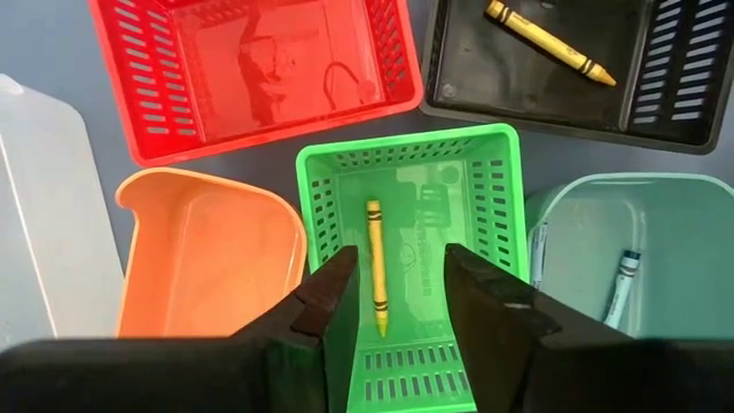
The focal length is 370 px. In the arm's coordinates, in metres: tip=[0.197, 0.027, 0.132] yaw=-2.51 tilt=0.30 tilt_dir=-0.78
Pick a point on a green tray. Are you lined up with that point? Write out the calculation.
Green tray: pixel (407, 246)
Where the gripper would land: (391, 219)
Gap right in the picture ≈ 0.011 m
Gap up in the picture ≈ -0.018 m
Picture right, in the arm's axes = (cos(yaw), sin(yaw)) = (cos(-2.51), sin(-2.51)) = (-0.807, -0.590)
Picture up, in the arm's axes = (-sin(yaw), cos(yaw)) = (0.590, -0.807)
Move = gap right × picture right + gap up × picture up = 0.011 × (-0.807, -0.590) + (-0.018) × (0.590, -0.807) = (-0.019, 0.008) m
New position = tip + move = (0.197, 0.027) + (-0.019, 0.008) = (0.178, 0.035) m
Distance to move = √((-0.019)² + 0.008²) = 0.021 m
Lined up (within 0.02 m)? 0.021 ≥ 0.02, so no
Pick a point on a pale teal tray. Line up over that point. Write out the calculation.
Pale teal tray: pixel (646, 266)
Where the gripper would land: (391, 219)
Gap right in the picture ≈ 0.166 m
Gap up in the picture ≈ -0.030 m
Picture right, in the arm's axes = (cos(yaw), sin(yaw)) = (cos(-2.51), sin(-2.51)) = (-0.807, -0.590)
Picture up, in the arm's axes = (-sin(yaw), cos(yaw)) = (0.590, -0.807)
Move = gap right × picture right + gap up × picture up = 0.166 × (-0.807, -0.590) + (-0.030) × (0.590, -0.807) = (-0.152, -0.074) m
New position = tip + move = (0.197, 0.027) + (-0.152, -0.074) = (0.045, -0.047) m
Distance to move = √((-0.152)² + (-0.074)²) = 0.169 m
Lined up to begin with (within 0.02 m)? 0.169 ≥ 0.02, so no
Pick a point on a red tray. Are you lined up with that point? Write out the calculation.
Red tray: pixel (254, 69)
Where the gripper would land: (391, 219)
Gap right in the picture ≈ -0.087 m
Gap up in the picture ≈ 0.096 m
Picture right, in the arm's axes = (cos(yaw), sin(yaw)) = (cos(-2.51), sin(-2.51)) = (-0.807, -0.590)
Picture up, in the arm's axes = (-sin(yaw), cos(yaw)) = (0.590, -0.807)
Move = gap right × picture right + gap up × picture up = -0.087 × (-0.807, -0.590) + 0.096 × (0.590, -0.807) = (0.127, -0.026) m
New position = tip + move = (0.197, 0.027) + (0.127, -0.026) = (0.324, 0.001) m
Distance to move = √(0.127² + (-0.026)²) = 0.130 m
Lined up (within 0.02 m)? 0.130 ≥ 0.02, so no
